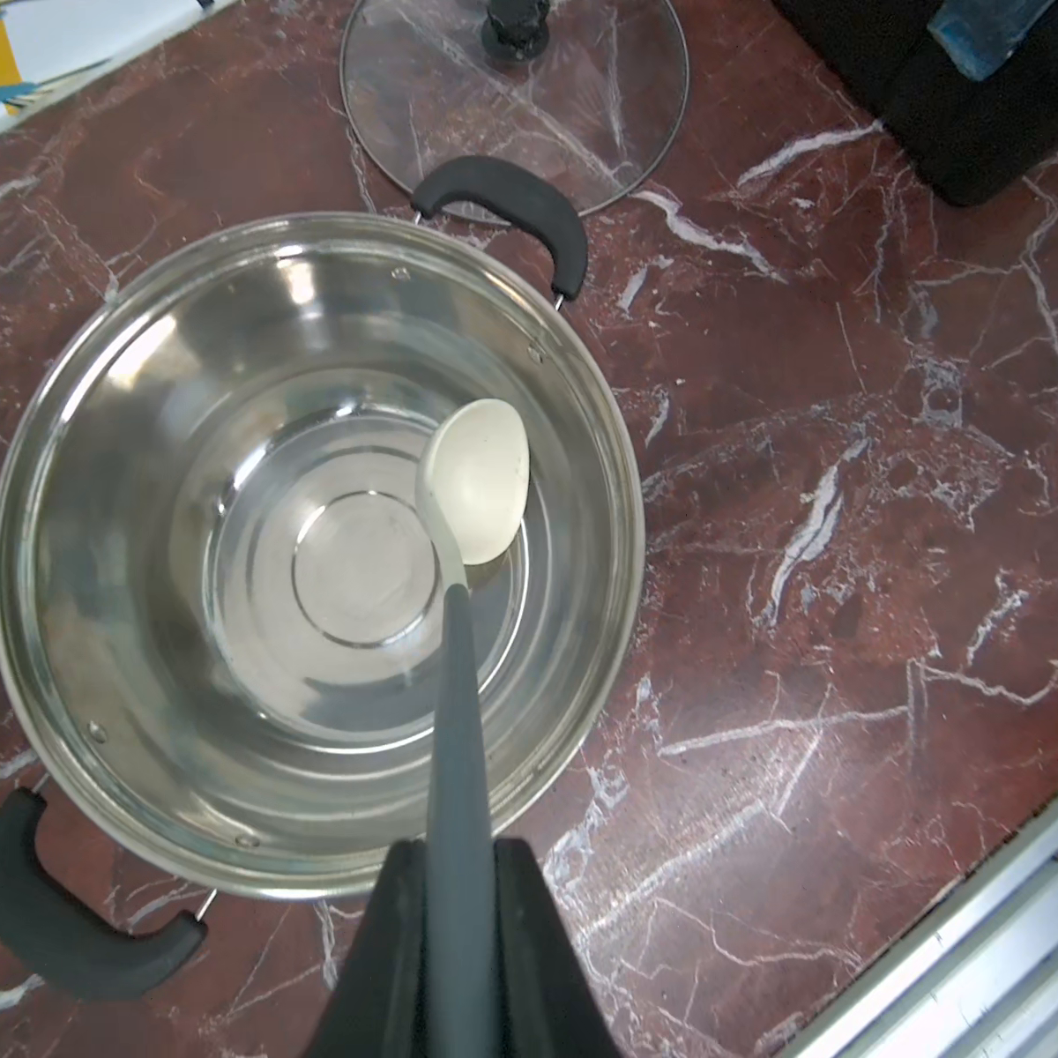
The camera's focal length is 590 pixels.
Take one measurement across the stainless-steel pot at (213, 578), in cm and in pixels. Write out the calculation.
Physical size: about 25.8 cm
Edge pixels: (9, 690), (618, 411)
Apparent size = sqrt((618 - 9)^2 + (690 - 411)^2) = 670 px
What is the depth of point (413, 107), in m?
0.417
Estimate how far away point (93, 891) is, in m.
0.317
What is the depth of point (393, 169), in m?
0.407
